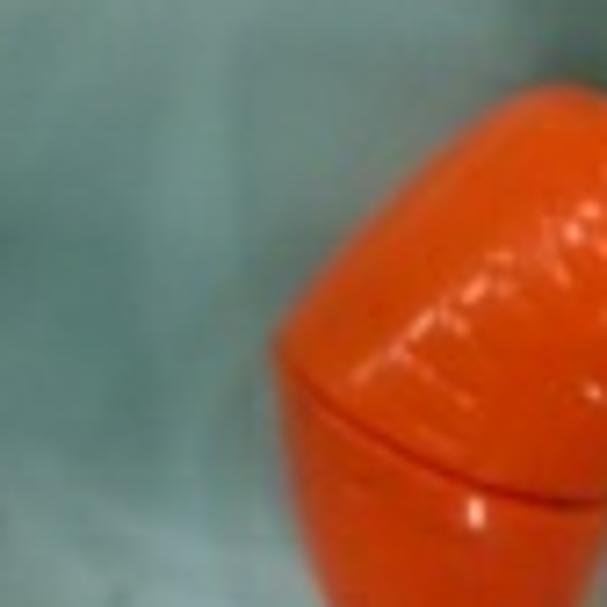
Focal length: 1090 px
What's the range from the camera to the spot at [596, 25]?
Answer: ~11.7 centimeters
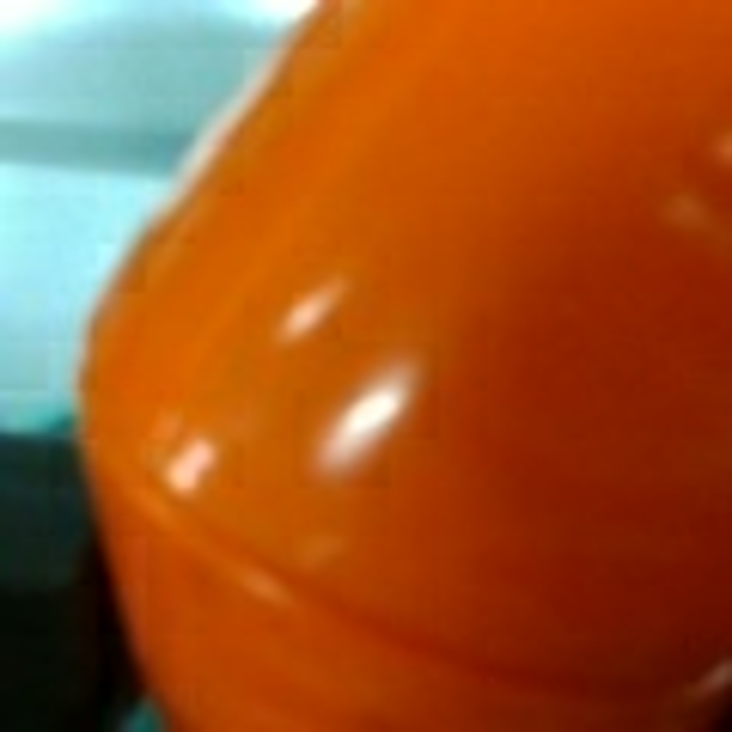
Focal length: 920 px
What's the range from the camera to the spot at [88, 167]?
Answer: ~11.7 centimeters
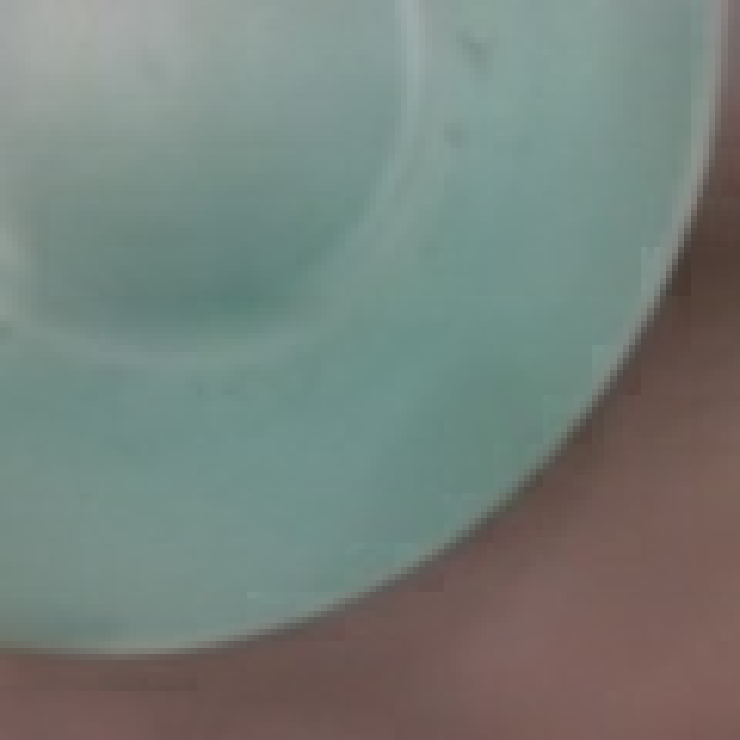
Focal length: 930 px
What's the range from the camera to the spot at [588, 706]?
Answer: ~15.9 centimeters
